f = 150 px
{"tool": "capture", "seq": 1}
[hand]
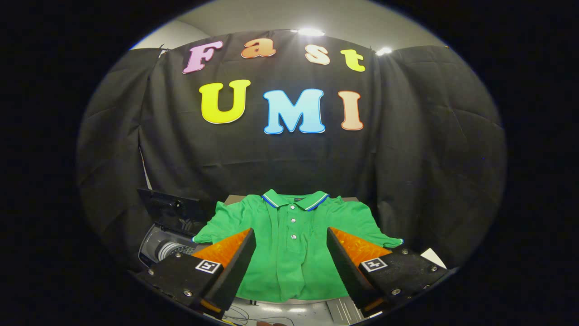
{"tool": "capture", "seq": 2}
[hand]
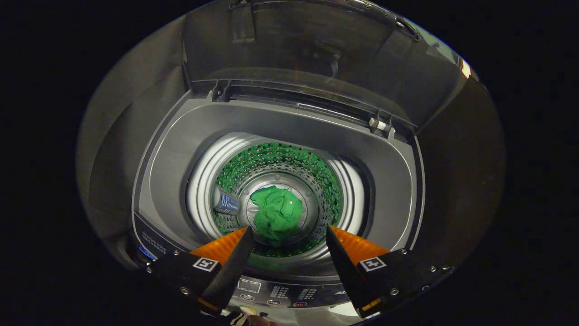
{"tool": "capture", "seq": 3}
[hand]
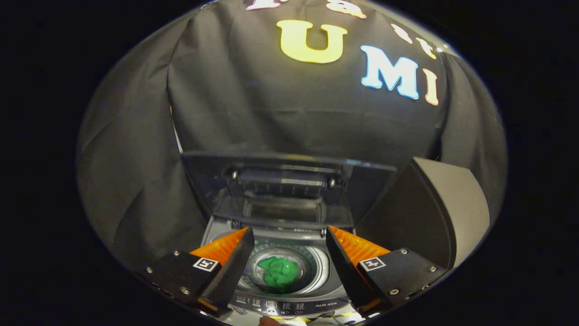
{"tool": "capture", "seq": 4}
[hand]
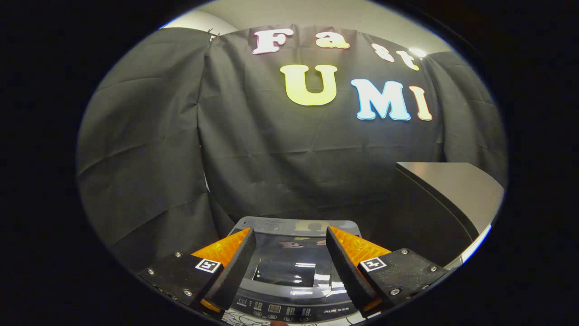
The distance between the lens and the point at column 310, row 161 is 78.6 cm.
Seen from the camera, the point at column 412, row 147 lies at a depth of 68.9 cm.
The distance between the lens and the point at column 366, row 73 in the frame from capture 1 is 73.2 cm.
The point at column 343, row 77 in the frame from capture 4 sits 66.7 cm from the camera.
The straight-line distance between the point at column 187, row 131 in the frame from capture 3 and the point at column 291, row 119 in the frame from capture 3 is 48.3 cm.
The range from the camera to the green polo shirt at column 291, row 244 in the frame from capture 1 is 22.5 cm.
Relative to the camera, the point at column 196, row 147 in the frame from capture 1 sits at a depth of 76.4 cm.
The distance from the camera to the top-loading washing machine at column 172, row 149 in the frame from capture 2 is 14.6 cm.
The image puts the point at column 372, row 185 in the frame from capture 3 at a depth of 24.2 cm.
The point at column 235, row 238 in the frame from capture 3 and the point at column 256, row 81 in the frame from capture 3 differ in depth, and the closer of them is the point at column 235, row 238 in the frame from capture 3.
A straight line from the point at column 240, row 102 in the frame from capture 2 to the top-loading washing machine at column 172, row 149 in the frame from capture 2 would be 11.6 cm long.
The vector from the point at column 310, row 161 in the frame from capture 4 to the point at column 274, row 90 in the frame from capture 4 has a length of 48.7 cm.
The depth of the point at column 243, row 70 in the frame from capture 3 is 45.2 cm.
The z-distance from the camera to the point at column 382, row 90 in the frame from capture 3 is 53.7 cm.
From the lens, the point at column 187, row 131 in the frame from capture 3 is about 50.6 cm away.
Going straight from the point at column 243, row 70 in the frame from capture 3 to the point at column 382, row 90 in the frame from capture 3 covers 65.9 cm.
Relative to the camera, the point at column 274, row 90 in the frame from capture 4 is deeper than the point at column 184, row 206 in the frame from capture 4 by 17.6 cm.
